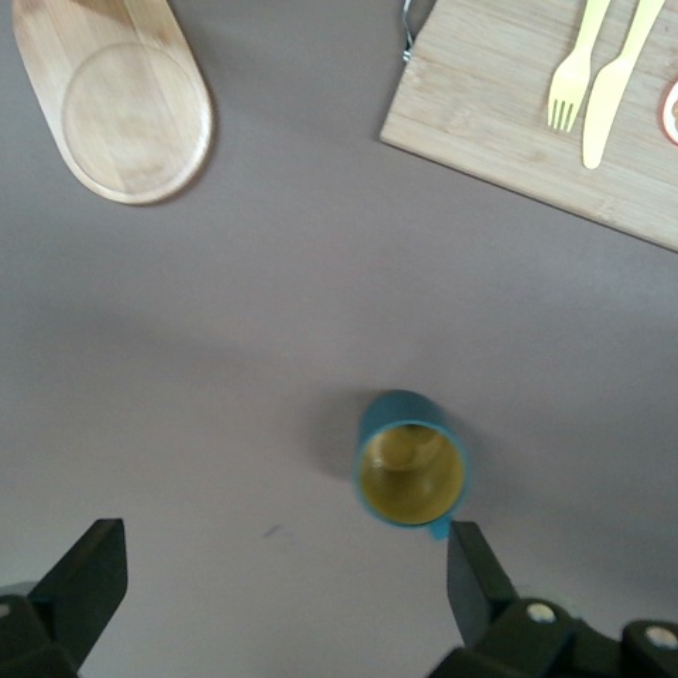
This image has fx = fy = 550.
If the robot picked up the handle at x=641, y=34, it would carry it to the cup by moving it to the left in the frame.
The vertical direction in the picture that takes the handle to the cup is down.
